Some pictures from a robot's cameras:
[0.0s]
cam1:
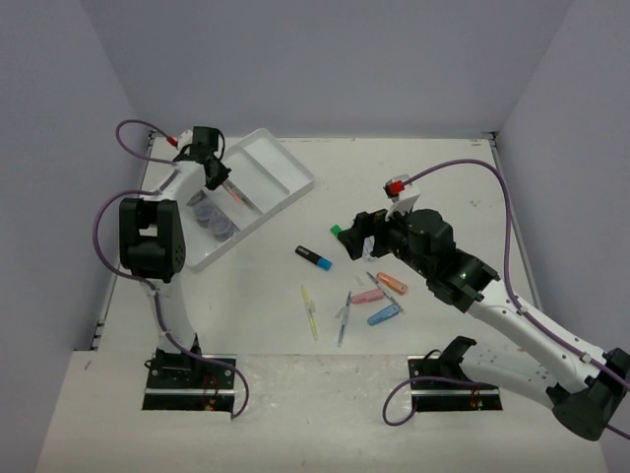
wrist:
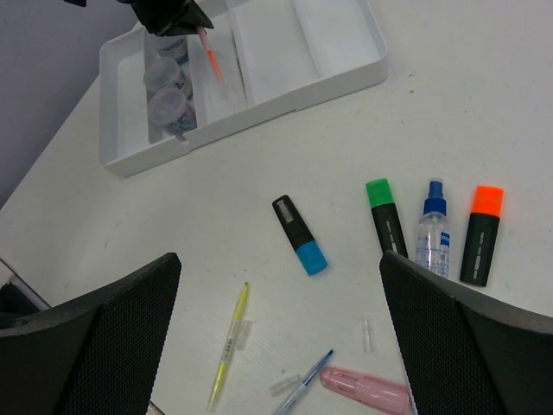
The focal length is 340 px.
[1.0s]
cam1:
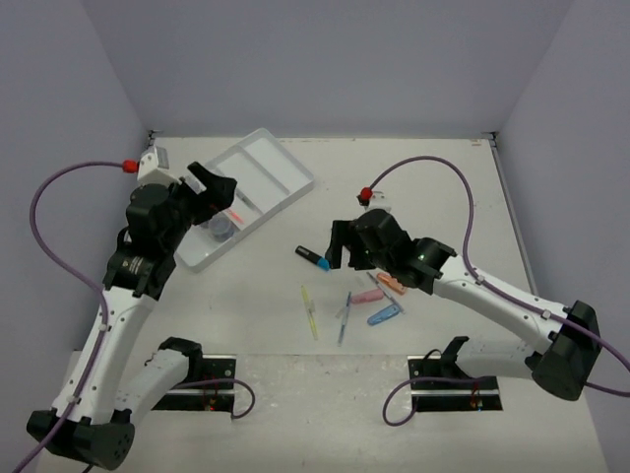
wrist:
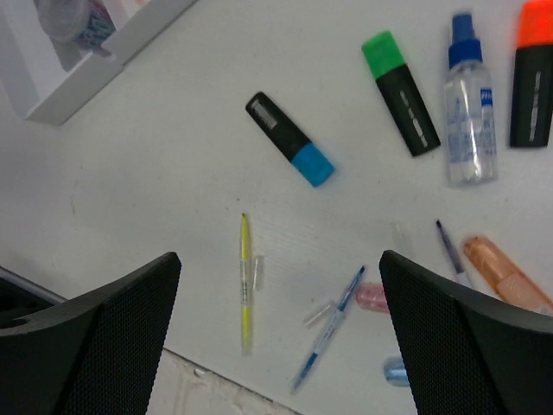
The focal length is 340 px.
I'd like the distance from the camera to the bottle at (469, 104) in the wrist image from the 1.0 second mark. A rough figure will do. Its depth is about 25 cm.
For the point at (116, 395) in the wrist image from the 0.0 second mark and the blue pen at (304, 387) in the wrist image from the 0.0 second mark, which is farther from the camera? The blue pen at (304, 387) in the wrist image from the 0.0 second mark is farther.
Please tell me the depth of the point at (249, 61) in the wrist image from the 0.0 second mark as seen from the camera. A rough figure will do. 53 cm.
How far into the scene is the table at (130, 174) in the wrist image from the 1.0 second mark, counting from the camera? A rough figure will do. About 39 cm from the camera.
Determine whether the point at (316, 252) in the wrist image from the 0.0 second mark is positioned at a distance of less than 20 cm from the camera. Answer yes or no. No
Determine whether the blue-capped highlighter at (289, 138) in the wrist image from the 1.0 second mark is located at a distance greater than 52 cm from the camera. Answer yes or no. No
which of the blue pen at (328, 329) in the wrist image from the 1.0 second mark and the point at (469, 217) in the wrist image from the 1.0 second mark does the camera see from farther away Looks like the blue pen at (328, 329) in the wrist image from the 1.0 second mark.
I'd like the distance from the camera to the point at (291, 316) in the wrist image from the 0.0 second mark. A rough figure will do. About 38 cm from the camera.
